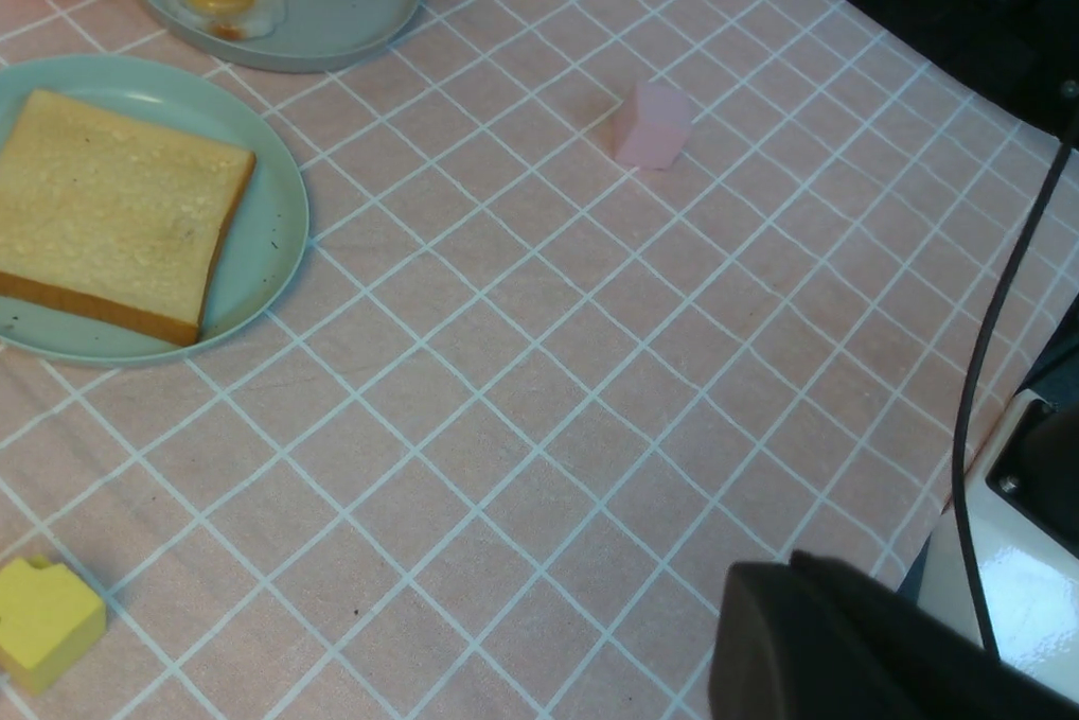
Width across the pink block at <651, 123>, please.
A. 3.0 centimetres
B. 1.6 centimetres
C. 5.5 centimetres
C. 5.5 centimetres
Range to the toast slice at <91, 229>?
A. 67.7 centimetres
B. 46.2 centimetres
B. 46.2 centimetres
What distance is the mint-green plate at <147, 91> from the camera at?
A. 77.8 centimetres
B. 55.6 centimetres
B. 55.6 centimetres
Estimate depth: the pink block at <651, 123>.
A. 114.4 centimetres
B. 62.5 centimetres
B. 62.5 centimetres
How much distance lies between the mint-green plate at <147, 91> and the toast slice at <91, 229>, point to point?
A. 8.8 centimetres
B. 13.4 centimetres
B. 13.4 centimetres
